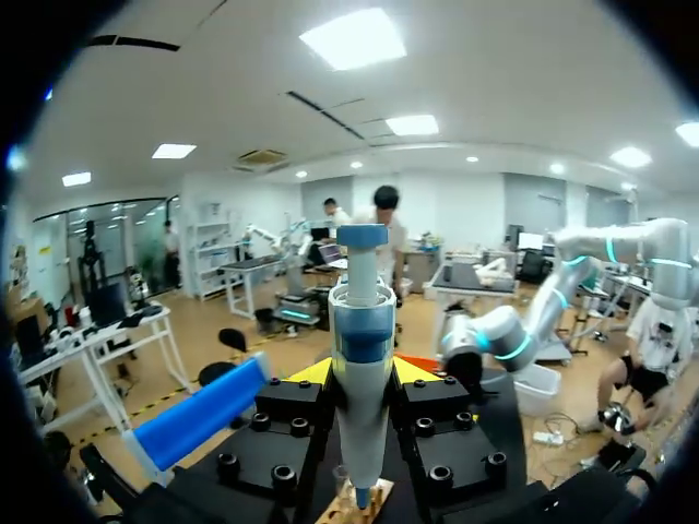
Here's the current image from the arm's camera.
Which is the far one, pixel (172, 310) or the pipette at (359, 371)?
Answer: It's pixel (172, 310).
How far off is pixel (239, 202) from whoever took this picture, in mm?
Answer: It's 4563 mm away.
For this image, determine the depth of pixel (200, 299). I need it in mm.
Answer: Looks like 3694 mm.
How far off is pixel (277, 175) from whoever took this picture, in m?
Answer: Somewhere near 4.777 m.
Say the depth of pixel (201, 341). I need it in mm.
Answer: It's roughly 2246 mm from the lens.
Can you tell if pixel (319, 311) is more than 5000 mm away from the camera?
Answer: no
